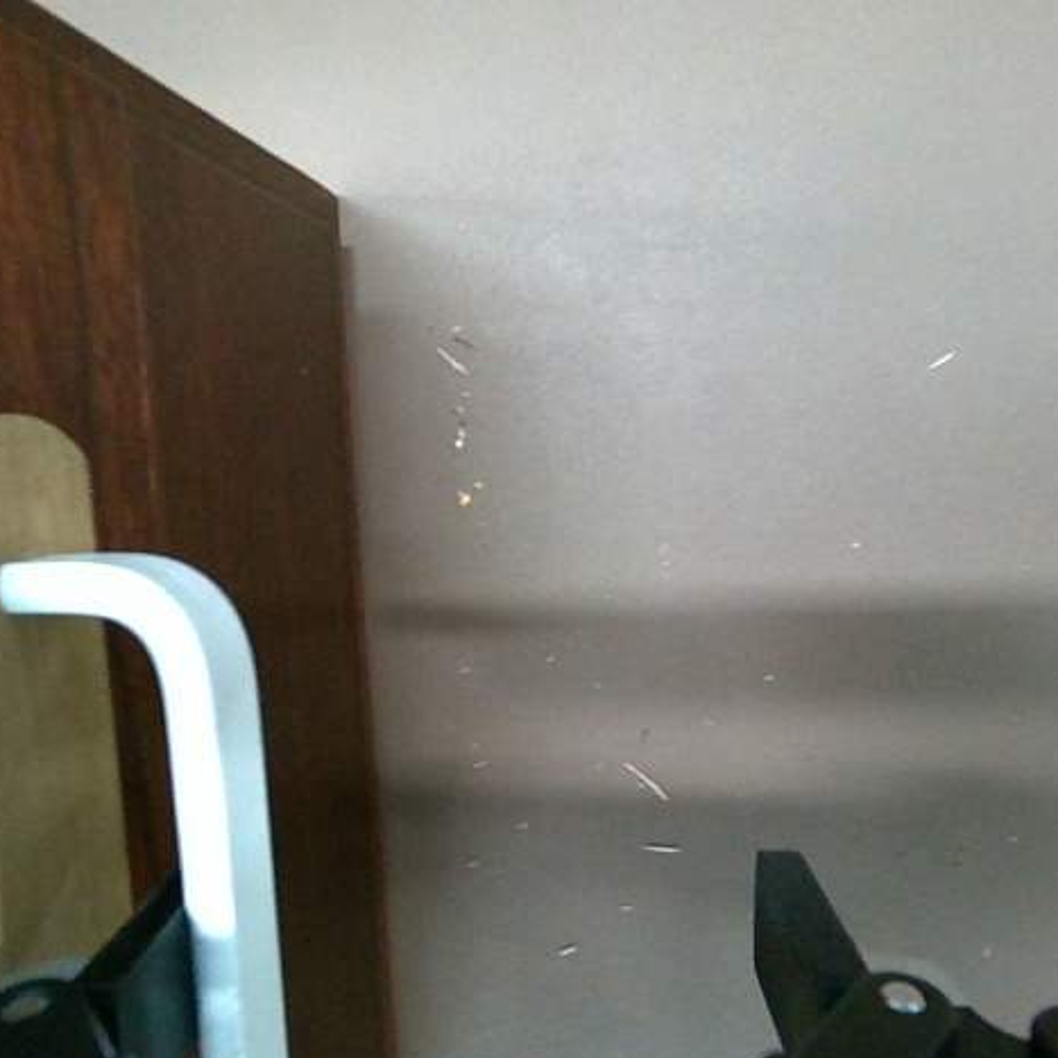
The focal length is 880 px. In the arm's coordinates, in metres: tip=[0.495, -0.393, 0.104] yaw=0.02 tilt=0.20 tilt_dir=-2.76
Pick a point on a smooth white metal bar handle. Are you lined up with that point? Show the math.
Smooth white metal bar handle: at (161, 599)
Where the gripper would land: (586, 697)
Gap right in the image ≈ -0.038 m
Gap up in the image ≈ 0.063 m
Image right, in the arm's axes = (cos(yaw), sin(yaw)) = (cos(0.02), sin(0.02)) = (1.000, 0.020)
Image up, in the arm's axes = (-sin(yaw), cos(yaw)) = (-0.020, 1.000)
Move = gap right · image right + gap up · image up = -0.038 · (1.000, 0.020) + 0.063 · (-0.020, 1.000) = (-0.039, 0.062) m
New position = tip + move = (0.495, -0.393) + (-0.039, 0.062) = (0.456, -0.331) m
Length of the move = √((-0.039)² + 0.062²) = 0.073 m
Lined up (within 0.02 m)? 0.073 ≥ 0.02, so no
